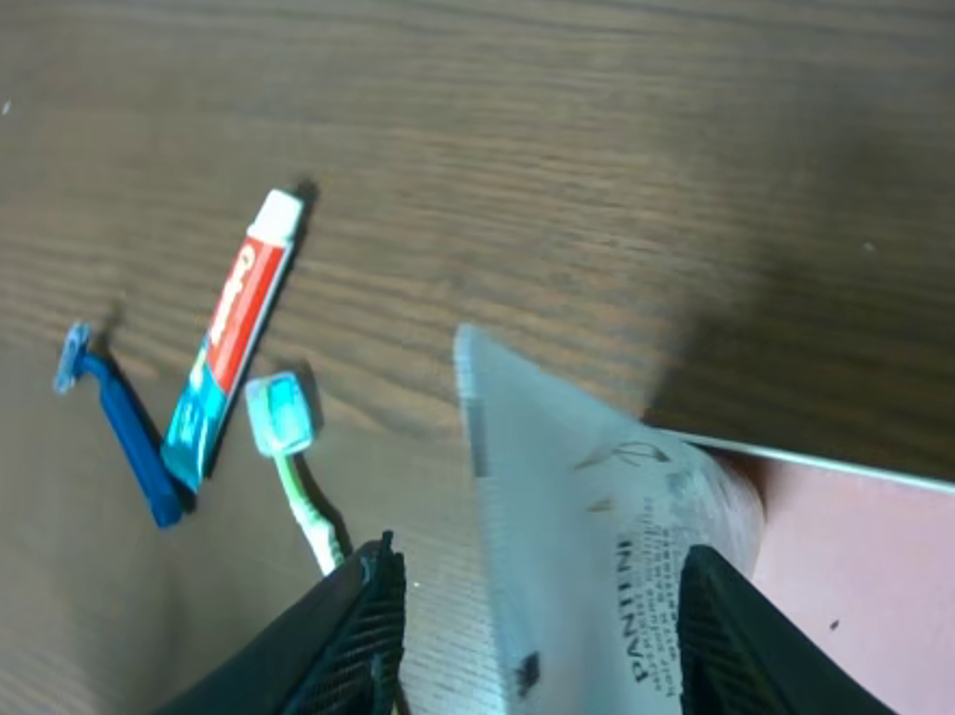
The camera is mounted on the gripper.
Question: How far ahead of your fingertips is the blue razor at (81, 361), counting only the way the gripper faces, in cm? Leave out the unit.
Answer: 25.5

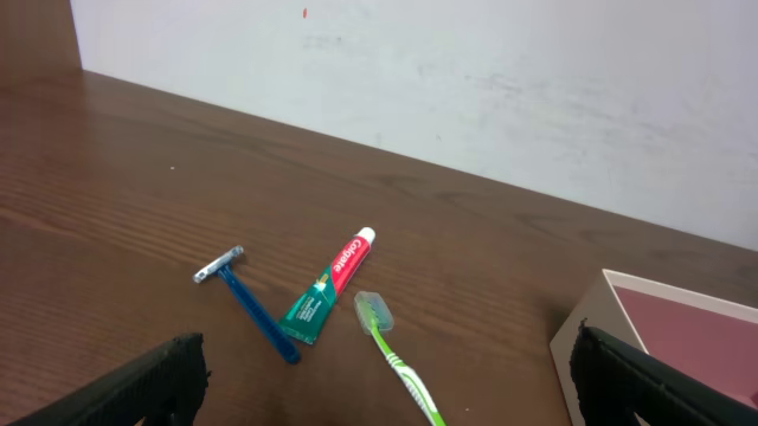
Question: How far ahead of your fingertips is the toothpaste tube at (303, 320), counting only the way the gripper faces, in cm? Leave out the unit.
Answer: 15.7

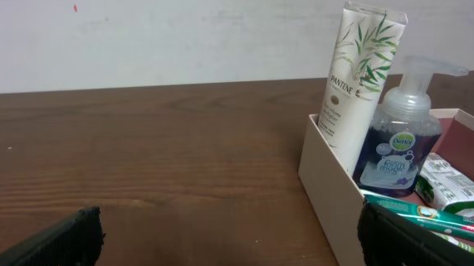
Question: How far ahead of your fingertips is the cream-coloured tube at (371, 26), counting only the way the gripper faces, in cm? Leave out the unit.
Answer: 16.2

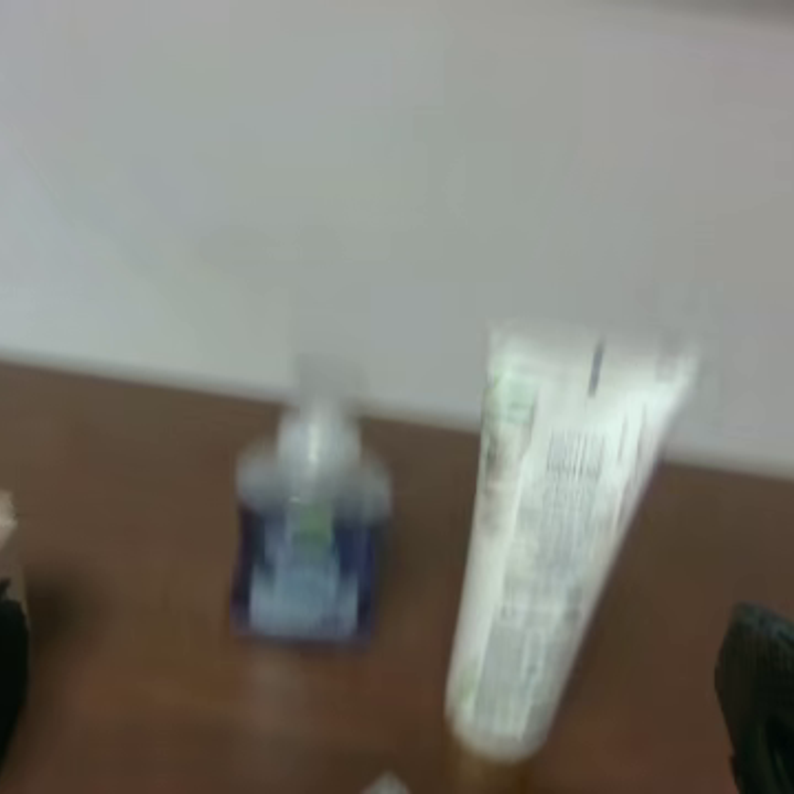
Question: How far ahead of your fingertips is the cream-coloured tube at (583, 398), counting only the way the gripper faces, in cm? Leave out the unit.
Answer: 16.0

